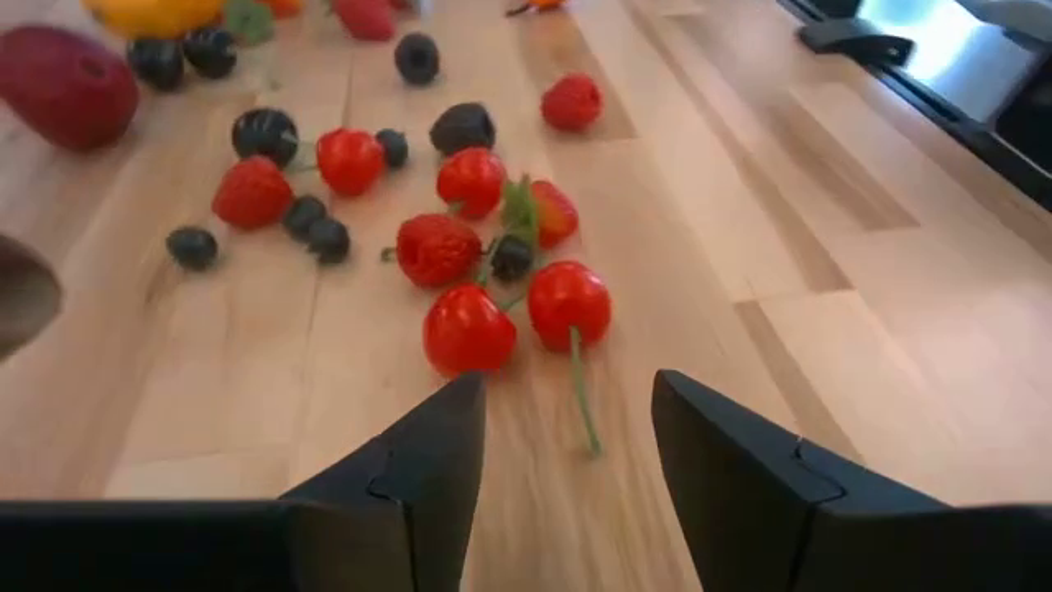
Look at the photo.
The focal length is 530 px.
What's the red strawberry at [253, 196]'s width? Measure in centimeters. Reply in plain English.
The width of the red strawberry at [253, 196] is 2.5cm.
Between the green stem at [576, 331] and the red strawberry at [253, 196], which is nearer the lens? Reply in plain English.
Comparing the red strawberry at [253, 196] with the green stem at [576, 331], the nearer to the camera is the green stem.
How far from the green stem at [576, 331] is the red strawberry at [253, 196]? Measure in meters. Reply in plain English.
Measured point to point, the red strawberry at [253, 196] and the green stem at [576, 331] are 0.123m apart.
